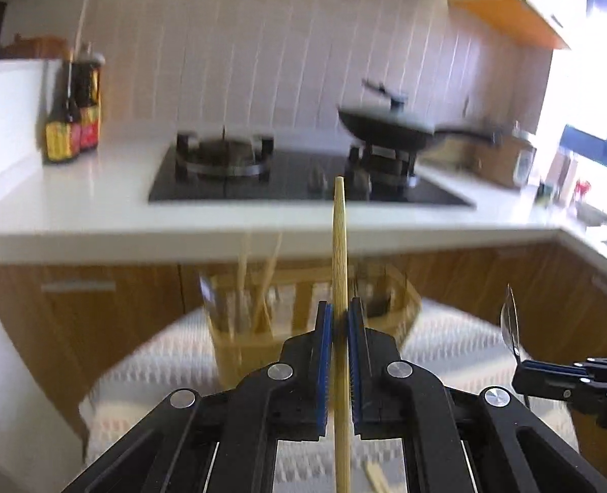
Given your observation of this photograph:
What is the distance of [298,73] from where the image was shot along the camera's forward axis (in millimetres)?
883

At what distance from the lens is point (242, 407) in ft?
0.23

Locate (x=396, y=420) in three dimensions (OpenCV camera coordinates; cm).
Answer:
(2.2, 4.3, 6.6)

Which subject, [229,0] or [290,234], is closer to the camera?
[290,234]

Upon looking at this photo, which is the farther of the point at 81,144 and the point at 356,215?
the point at 81,144

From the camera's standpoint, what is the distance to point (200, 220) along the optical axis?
1.412 ft

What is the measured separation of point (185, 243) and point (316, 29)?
2.667ft

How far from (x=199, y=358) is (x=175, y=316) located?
0.15 meters

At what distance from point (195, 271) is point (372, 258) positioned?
30.6 cm

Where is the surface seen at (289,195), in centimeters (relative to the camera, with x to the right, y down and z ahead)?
(-2.6, -9.1, 56.0)

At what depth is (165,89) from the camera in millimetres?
784

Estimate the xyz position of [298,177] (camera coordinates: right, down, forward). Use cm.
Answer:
(-1.2, -14.8, 66.3)

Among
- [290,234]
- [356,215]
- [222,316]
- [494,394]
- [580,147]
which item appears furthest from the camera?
[580,147]

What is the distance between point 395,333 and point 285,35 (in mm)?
912

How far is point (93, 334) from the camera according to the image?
1.450 ft

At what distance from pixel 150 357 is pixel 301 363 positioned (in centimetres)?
33.9

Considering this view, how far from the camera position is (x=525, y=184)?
1096 millimetres

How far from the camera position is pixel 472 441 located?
6.1 cm

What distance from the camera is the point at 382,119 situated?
66.2cm

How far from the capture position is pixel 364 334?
96mm

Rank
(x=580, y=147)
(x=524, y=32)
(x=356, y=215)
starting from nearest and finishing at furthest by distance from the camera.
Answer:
(x=356, y=215) < (x=524, y=32) < (x=580, y=147)

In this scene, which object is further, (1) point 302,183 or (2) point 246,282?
(1) point 302,183

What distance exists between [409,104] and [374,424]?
1.20m
